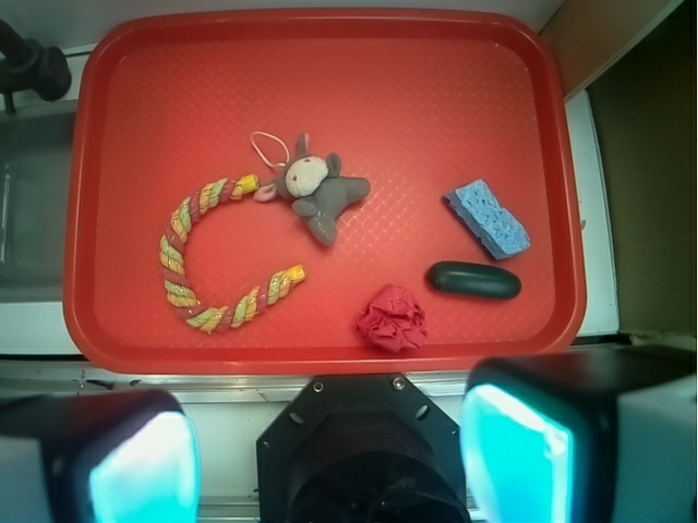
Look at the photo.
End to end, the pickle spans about 7.6cm.
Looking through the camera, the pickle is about 28.0cm away.
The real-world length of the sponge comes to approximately 7.0cm.
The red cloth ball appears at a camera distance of 25.9cm.
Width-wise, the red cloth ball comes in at 4.7cm.
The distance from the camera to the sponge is 28.7cm.
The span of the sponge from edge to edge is 3.2cm.
